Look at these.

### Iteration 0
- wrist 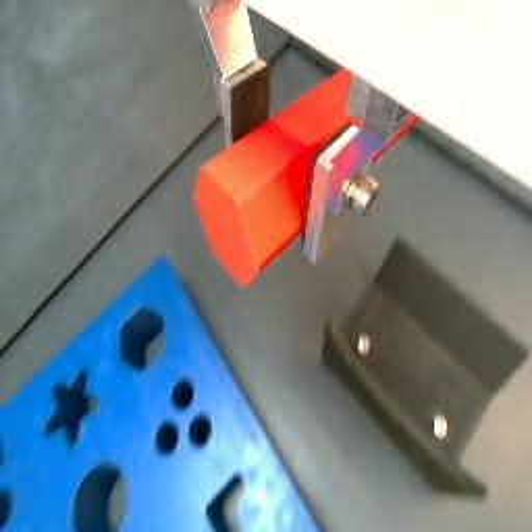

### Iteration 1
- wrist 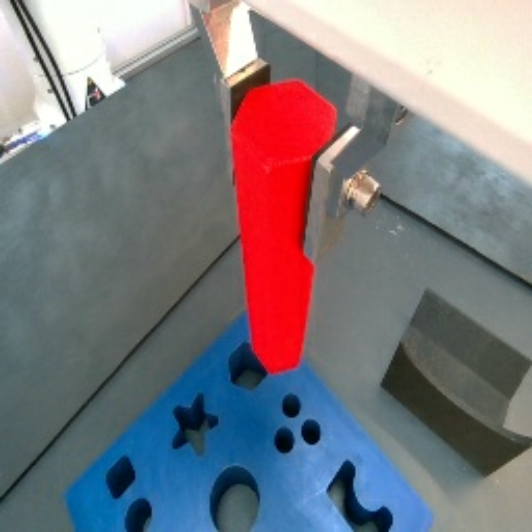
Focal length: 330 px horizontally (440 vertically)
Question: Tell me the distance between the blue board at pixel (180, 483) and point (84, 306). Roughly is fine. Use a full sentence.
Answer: The 3D distance between the blue board at pixel (180, 483) and point (84, 306) comes to 19 centimeters.

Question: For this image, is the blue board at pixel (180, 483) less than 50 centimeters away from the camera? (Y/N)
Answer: Y

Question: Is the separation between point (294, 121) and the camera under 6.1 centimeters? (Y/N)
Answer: N

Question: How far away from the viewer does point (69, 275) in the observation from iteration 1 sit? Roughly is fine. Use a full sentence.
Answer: In camera coordinates, point (69, 275) in the observation from iteration 1 has a depth of 36 centimeters.

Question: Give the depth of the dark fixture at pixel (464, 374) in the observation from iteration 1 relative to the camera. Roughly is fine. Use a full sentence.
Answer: The camera depth at the dark fixture at pixel (464, 374) in the observation from iteration 1 is 38 centimeters.

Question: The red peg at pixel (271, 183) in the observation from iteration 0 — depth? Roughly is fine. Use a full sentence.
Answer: The red peg at pixel (271, 183) in the observation from iteration 0 sits 12 centimeters from the camera.

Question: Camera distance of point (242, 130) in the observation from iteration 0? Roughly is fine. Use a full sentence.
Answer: The camera is separated from point (242, 130) in the observation from iteration 0 by 14 centimeters.

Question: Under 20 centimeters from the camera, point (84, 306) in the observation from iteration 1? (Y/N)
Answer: N

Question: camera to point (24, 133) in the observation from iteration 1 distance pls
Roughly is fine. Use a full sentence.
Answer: By my estimate, point (24, 133) in the observation from iteration 1 is 54 centimeters from the camera.

